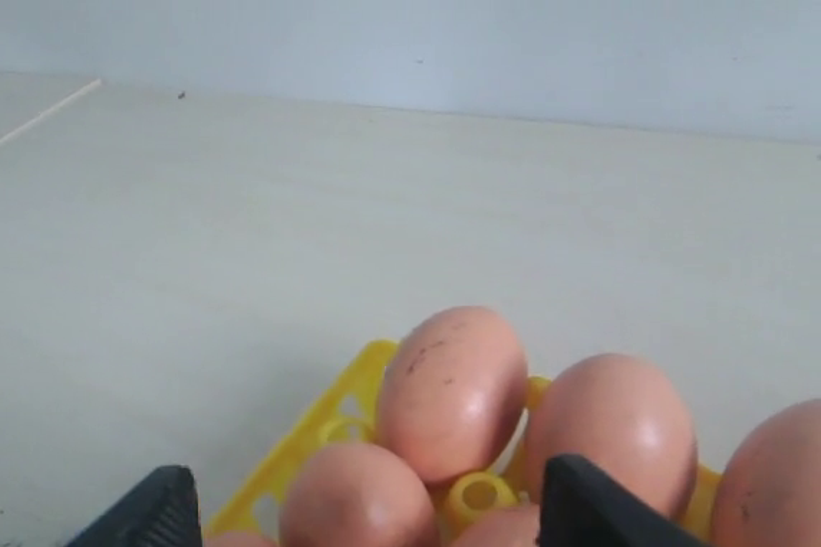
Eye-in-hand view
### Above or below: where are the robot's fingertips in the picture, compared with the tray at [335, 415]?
below

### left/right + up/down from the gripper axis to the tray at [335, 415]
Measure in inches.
left by 0.3; down by 1.7

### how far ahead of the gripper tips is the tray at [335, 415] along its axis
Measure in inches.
4.5

